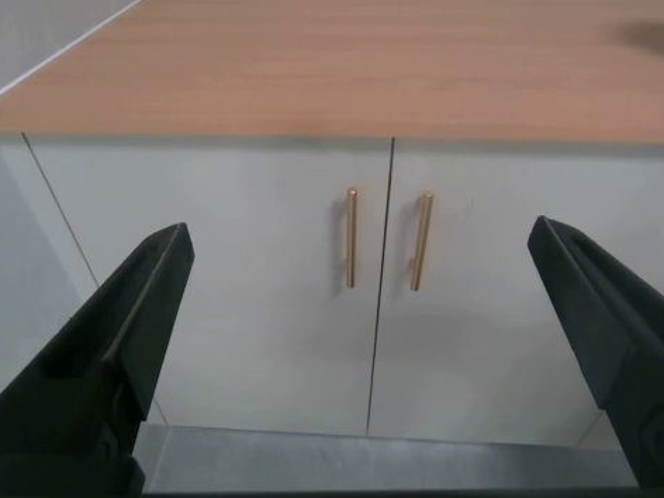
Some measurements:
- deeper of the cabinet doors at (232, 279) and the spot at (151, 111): The cabinet doors at (232, 279)
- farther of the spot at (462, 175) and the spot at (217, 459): The spot at (217, 459)
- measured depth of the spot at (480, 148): 0.421 m
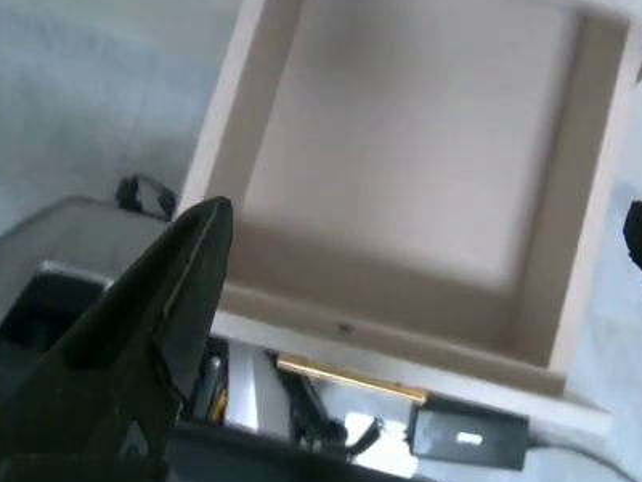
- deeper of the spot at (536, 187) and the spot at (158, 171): The spot at (158, 171)
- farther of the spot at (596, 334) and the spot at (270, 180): The spot at (596, 334)
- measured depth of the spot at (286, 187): 0.588 m
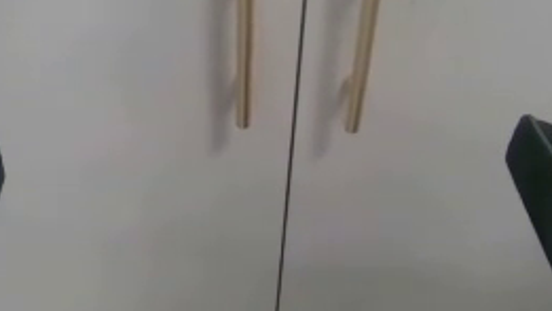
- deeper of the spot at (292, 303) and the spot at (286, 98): The spot at (292, 303)
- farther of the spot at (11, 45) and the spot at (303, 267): The spot at (303, 267)
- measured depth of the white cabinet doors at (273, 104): 0.482 m
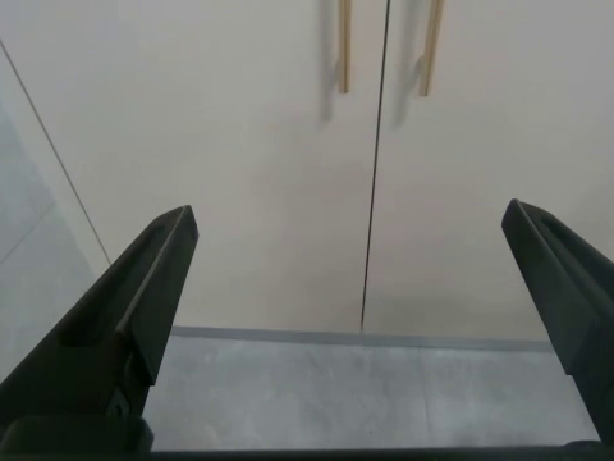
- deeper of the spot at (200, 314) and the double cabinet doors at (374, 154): The spot at (200, 314)
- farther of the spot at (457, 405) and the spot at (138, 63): The spot at (457, 405)
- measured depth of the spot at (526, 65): 0.367 m
